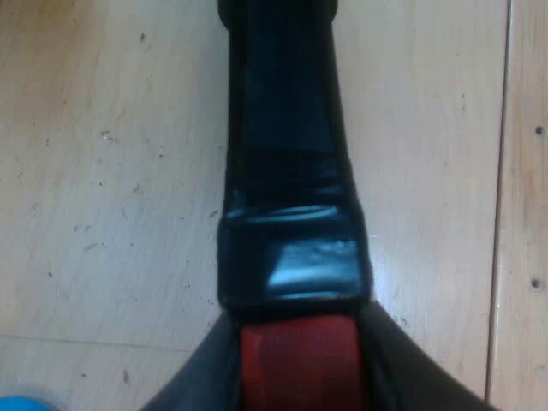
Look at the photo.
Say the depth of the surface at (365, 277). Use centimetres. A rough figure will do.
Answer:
about 9 cm
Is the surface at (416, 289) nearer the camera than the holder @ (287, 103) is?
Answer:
nope
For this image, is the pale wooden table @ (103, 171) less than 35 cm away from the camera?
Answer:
yep
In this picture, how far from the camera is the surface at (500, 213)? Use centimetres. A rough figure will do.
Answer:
about 23 cm
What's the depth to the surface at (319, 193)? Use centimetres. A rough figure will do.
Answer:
about 10 cm
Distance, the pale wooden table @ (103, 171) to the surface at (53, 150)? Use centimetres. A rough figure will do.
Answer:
about 3 cm
